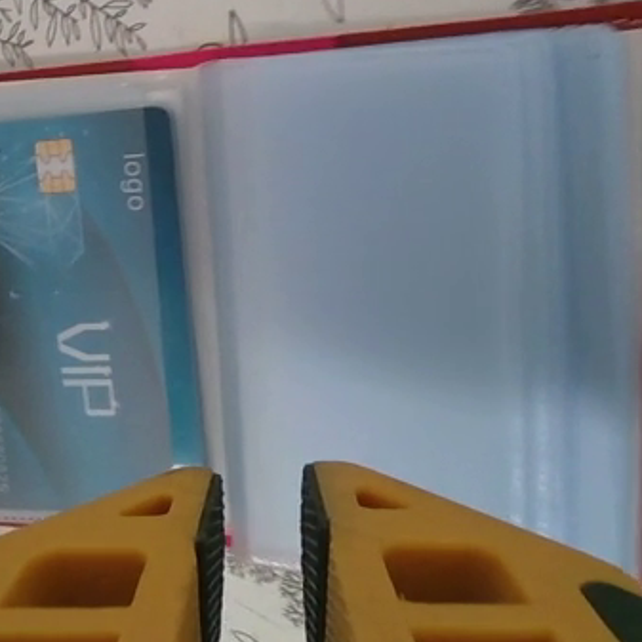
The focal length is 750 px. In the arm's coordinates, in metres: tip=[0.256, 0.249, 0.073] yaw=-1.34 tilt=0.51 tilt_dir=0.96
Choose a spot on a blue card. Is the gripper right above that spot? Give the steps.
Blue card: pixel (73, 330)
Going straight down, the gripper lands at: (358, 387)
Offset right in the picture: about -0.061 m
Offset up in the picture: about 0.007 m
Picture right, in the arm's axes = (cos(yaw), sin(yaw)) = (cos(-1.34), sin(-1.34)) = (0.229, -0.973)
Picture up, in the arm's axes = (-sin(yaw), cos(yaw)) = (0.973, 0.229)
Move = offset right * picture right + offset up * picture up = -0.061 * (0.229, -0.973) + 0.007 * (0.973, 0.229) = (-0.007, 0.061) m
Goal = tip + move = (0.256, 0.249) + (-0.007, 0.061) = (0.249, 0.310) m
Distance to move = sqrt((-0.007)^2 + 0.061^2) = 0.061 m
Lined up (within 0.02 m)? 0.061 >= 0.02, so no
